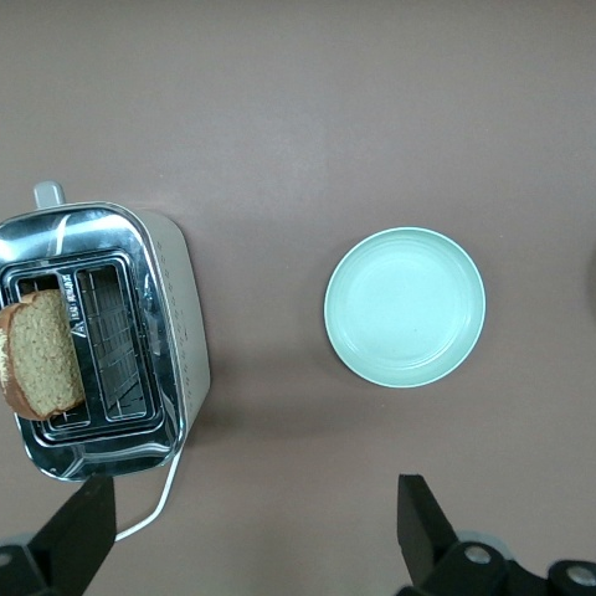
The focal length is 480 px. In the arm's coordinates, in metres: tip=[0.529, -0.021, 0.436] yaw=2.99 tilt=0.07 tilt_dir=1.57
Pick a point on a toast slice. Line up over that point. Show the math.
Toast slice: at (34, 348)
Going straight down, the gripper lands at: (276, 297)
Offset right in the image: about -0.199 m
Offset up in the image: about -0.007 m
Image right, in the arm's axes = (cos(yaw), sin(yaw)) = (cos(2.99), sin(2.99)) = (-0.989, 0.151)
Image up, in the arm's axes = (-sin(yaw), cos(yaw)) = (-0.151, -0.989)
Move = offset right * image right + offset up * image up = -0.199 * (-0.989, 0.151) + (-0.007) * (-0.151, -0.989) = (0.198, -0.023) m
Goal = tip + move = (0.529, -0.021) + (0.198, -0.023) = (0.727, -0.044) m
Distance to move = sqrt(0.198^2 + (-0.023)^2) = 0.199 m
Already lined up (within 0.02 m)? 0.199 >= 0.02, so no
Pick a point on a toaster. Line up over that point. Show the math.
Toaster: at (117, 263)
Going straight down, the gripper lands at: (276, 297)
Offset right in the image: about -0.134 m
Offset up in the image: about 0.060 m
Image right, in the arm's axes = (cos(yaw), sin(yaw)) = (cos(2.99), sin(2.99)) = (-0.989, 0.151)
Image up, in the arm's axes = (-sin(yaw), cos(yaw)) = (-0.151, -0.989)
Move = offset right * image right + offset up * image up = -0.134 * (-0.989, 0.151) + 0.060 * (-0.151, -0.989) = (0.123, -0.080) m
Goal = tip + move = (0.529, -0.021) + (0.123, -0.080) = (0.652, -0.101) m
Distance to move = sqrt(0.123^2 + (-0.080)^2) = 0.147 m
Already lined up (within 0.02 m)? 0.147 >= 0.02, so no
